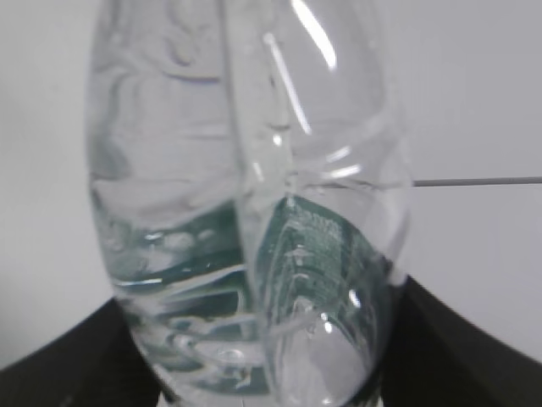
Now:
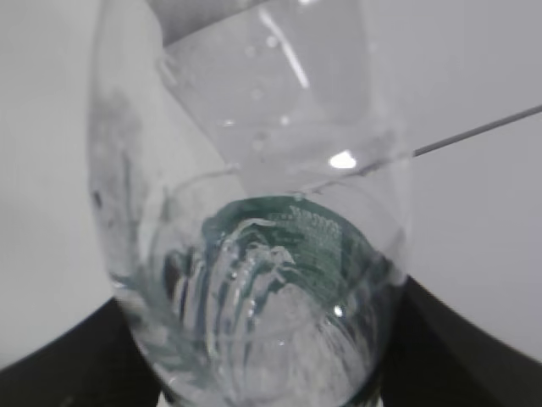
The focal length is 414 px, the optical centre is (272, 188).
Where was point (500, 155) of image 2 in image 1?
[503, 208]
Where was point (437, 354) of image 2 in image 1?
on the gripper
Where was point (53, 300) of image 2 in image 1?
[23, 220]
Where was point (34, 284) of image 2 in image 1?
[8, 198]
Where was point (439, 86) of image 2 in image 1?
[469, 126]
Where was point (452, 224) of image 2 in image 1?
[438, 259]
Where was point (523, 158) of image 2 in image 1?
[522, 218]
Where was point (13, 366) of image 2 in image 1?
on the gripper
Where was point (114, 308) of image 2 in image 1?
on the gripper
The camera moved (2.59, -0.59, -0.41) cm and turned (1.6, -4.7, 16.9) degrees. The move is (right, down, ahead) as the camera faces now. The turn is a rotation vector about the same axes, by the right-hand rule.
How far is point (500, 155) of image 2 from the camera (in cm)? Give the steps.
Match in image 1: (503, 208)
Lens distortion: small
Without the rotation = (503, 208) rotated by (-1.6, 4.7, -16.9) degrees = (546, 144)
Parallax in x = 546 - 500 = 46 px
Pixels from centre = 546 - 272 = 274 px
Depth = (focal length × move right - pixels from centre × move ahead) / parallax = (414 × 2.59 - 274 × (-0.41)) / 46 = (1072.26 - (-112.34)) / 46 = 1184.6 / 46 = 25.8 cm
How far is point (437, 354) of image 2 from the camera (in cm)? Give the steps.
Match in image 1: it moves with the camera, so can't triangulate
Depth by eye ≈ 7.3 cm
